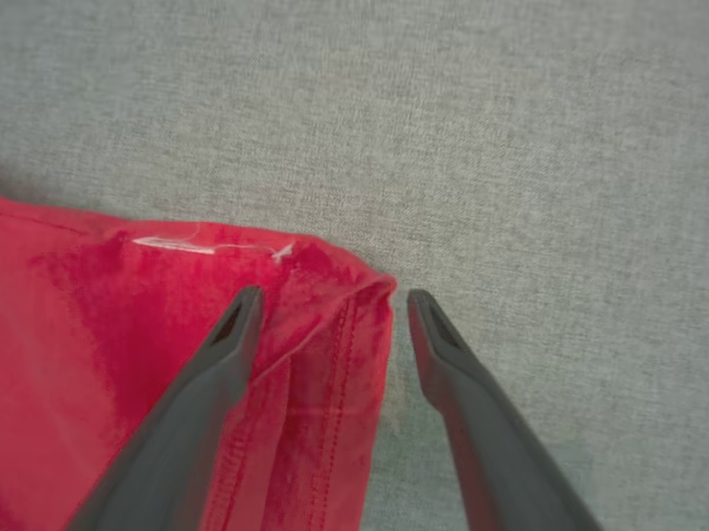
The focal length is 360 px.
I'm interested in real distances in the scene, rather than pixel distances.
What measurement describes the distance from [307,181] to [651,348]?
0.130 m

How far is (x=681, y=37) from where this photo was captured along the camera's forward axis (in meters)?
0.139

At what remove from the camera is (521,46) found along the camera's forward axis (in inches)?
5.28

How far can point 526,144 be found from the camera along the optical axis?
0.131m

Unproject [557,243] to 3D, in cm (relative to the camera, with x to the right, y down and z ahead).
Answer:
(6.9, -0.8, 12.9)

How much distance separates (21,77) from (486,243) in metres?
0.182

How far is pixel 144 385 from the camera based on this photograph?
10.7cm

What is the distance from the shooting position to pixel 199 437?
0.211 feet

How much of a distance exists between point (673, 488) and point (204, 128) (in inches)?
8.10

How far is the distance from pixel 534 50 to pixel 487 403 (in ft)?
0.417

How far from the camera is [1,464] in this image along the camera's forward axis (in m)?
0.113

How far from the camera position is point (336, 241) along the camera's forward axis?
12.4 centimetres

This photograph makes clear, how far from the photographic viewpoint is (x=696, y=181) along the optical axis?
134 millimetres

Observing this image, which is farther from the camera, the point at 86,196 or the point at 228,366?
the point at 86,196

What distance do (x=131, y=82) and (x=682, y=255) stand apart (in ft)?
0.672

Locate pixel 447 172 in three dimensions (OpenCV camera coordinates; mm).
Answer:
(32, -32, 128)

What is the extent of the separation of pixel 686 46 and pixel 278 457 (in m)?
0.210

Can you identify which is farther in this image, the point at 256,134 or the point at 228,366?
the point at 256,134

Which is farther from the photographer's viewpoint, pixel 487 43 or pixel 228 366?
pixel 487 43

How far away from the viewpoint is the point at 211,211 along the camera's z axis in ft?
0.400

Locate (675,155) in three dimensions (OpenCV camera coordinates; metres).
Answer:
(0.113, -0.039, 0.135)
